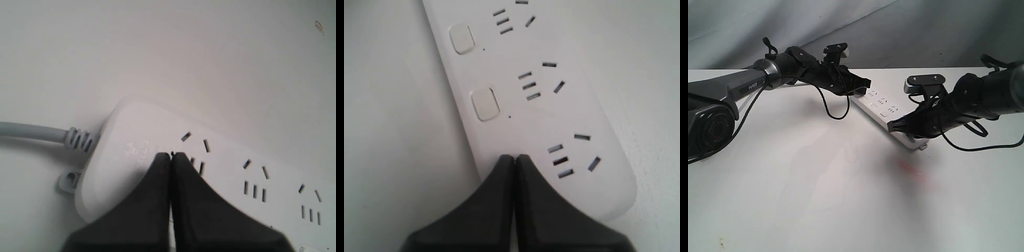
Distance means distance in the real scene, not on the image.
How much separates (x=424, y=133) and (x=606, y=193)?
115mm

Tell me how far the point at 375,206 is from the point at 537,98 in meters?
0.121

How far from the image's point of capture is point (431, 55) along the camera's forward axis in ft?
0.593

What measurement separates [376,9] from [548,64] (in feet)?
0.468

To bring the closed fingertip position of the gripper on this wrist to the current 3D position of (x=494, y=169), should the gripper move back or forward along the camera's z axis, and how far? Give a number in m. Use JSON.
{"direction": "back", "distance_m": 0.020}

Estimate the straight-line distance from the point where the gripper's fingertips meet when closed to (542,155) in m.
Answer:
0.022

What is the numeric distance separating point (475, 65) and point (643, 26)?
111 mm

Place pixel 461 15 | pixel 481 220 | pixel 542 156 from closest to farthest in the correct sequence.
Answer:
pixel 481 220, pixel 542 156, pixel 461 15

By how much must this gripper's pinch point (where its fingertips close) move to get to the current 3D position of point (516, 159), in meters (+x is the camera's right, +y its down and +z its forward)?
(0.000, -0.013, 0.001)

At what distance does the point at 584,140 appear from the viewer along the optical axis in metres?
0.129

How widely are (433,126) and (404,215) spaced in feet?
0.185

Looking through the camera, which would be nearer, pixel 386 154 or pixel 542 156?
pixel 542 156

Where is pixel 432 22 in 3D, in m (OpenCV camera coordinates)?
(-0.048, -0.056, 0.158)

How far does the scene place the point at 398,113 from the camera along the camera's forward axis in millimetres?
174

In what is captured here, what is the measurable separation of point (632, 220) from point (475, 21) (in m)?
0.143

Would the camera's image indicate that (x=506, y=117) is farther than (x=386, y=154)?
No

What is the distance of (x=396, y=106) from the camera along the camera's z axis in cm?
17.6

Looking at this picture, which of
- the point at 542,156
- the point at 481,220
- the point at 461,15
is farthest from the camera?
the point at 461,15

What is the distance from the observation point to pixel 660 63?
0.160 m

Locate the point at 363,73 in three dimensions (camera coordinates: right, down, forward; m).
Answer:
(-0.105, -0.029, 0.185)

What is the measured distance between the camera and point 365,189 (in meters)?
0.166

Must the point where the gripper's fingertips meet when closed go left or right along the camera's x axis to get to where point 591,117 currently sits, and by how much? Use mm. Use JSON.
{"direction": "right", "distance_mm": 39}

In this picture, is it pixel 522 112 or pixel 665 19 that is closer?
pixel 522 112

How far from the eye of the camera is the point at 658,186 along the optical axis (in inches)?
5.74

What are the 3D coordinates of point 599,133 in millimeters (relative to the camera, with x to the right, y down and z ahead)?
(43, 9, 129)

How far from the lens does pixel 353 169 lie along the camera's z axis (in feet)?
0.557

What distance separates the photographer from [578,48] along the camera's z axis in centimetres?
16.9
